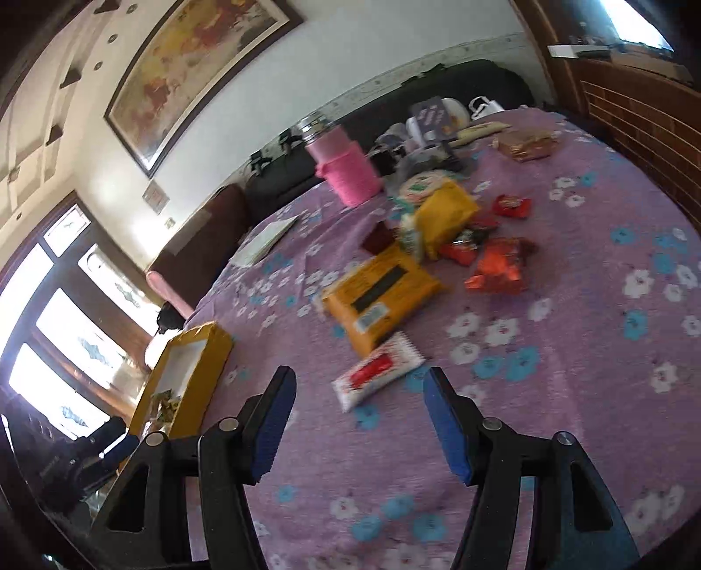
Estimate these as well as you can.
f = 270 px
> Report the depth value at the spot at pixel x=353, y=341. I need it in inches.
About 9.6 inches from the camera.
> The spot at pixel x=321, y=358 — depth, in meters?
Maybe 0.267 meters.
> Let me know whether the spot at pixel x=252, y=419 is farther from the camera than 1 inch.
Yes.
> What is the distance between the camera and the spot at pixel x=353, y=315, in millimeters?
Roughly 246 millimeters.
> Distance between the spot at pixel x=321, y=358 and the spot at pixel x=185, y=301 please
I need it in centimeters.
Close to 143.3 centimeters.
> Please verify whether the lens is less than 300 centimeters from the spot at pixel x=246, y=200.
Yes.
